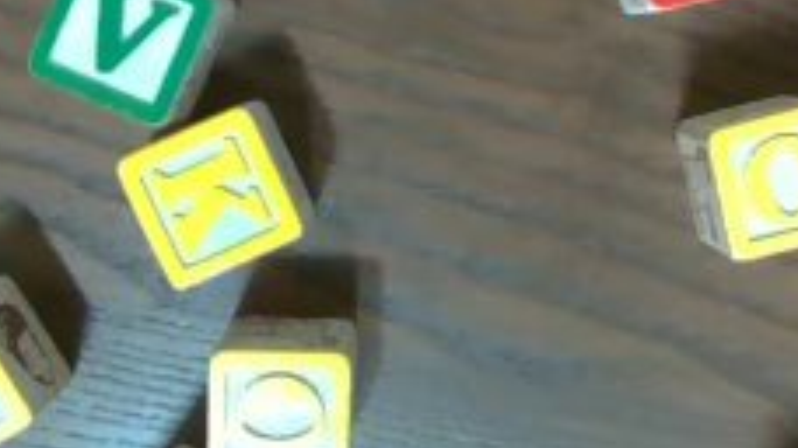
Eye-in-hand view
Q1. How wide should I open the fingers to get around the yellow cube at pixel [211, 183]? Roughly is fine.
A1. 3 centimeters wide.

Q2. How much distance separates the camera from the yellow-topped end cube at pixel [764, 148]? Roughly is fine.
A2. I'd estimate 25 centimeters.

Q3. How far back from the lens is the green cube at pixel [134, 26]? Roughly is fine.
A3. About 23 centimeters.

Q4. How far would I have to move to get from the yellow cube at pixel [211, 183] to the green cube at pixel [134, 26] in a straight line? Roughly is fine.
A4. Close to 4 centimeters.

